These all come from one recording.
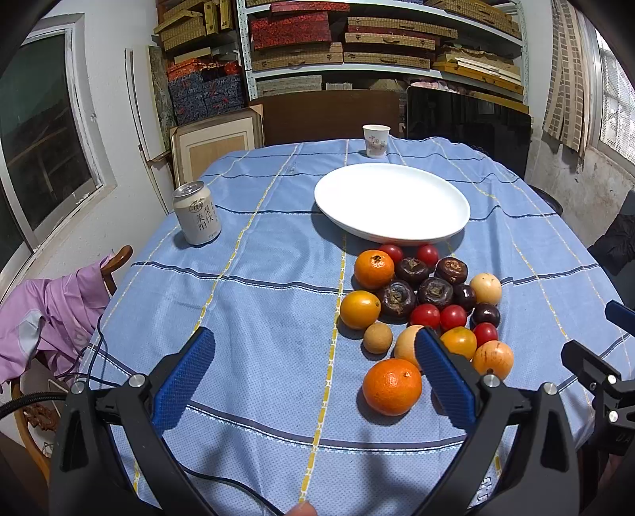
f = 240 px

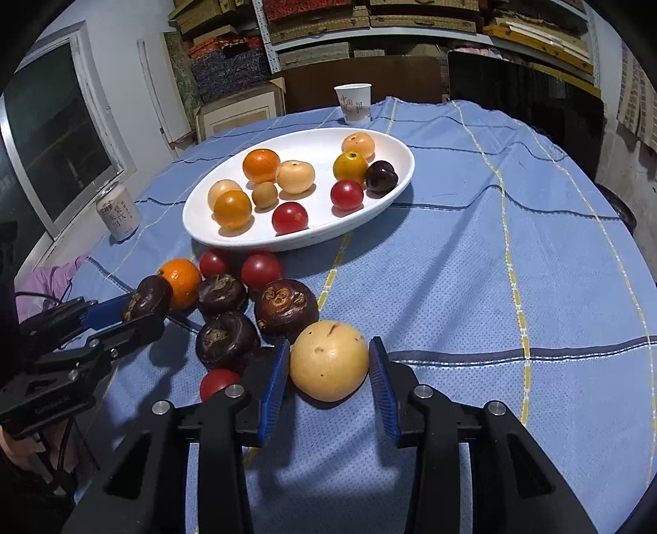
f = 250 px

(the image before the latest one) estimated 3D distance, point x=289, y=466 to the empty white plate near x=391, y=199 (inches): 16.1
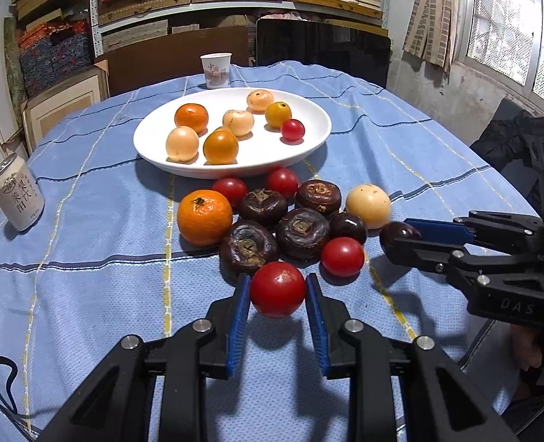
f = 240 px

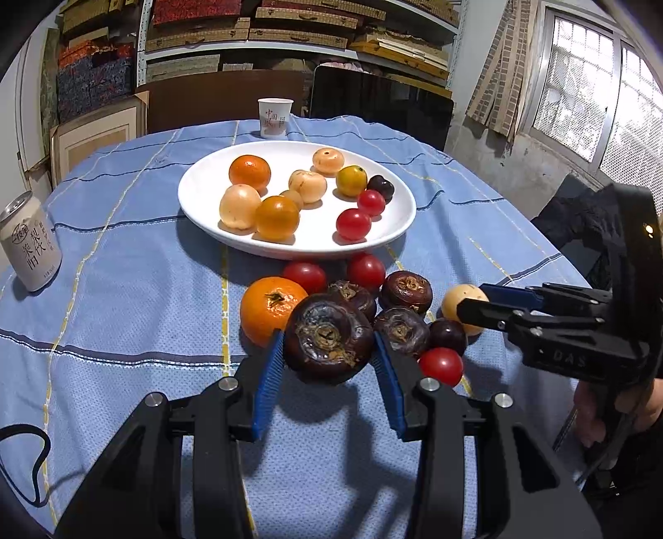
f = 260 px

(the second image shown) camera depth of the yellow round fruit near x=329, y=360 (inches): 4.4
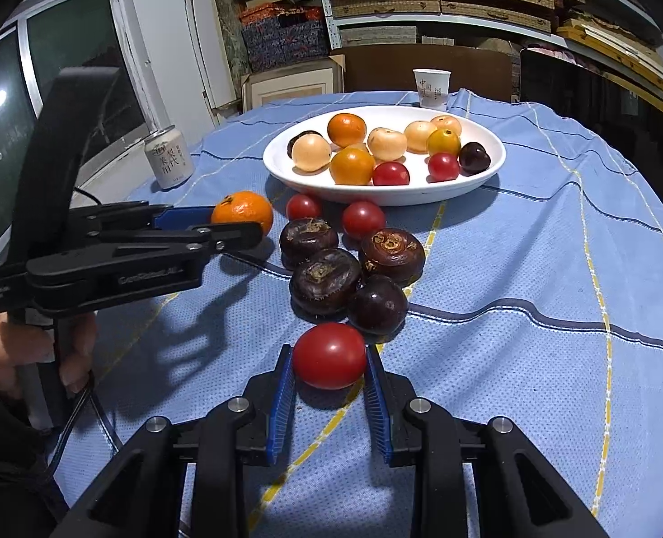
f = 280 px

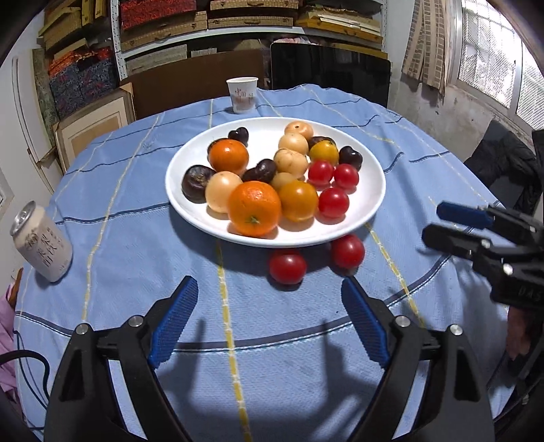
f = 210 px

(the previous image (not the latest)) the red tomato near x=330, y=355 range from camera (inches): 4.2
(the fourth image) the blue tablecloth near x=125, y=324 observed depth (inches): 5.5
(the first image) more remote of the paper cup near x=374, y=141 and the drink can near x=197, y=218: paper cup
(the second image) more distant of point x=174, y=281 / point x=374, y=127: point x=374, y=127
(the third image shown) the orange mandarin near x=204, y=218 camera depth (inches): 6.6
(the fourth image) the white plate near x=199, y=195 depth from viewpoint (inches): 9.1
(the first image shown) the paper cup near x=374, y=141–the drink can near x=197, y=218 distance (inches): 18.4
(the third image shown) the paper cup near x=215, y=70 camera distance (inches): 17.9
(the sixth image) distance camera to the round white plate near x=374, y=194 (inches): 7.9
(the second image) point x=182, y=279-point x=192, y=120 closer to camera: point x=182, y=279
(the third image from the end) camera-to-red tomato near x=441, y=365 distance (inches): 5.3
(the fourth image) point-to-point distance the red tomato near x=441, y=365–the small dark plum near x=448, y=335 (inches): 1.1
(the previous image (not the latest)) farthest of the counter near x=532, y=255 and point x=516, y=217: point x=516, y=217
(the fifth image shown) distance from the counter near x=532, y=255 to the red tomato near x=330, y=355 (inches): 5.8
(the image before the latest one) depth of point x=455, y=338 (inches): 5.2
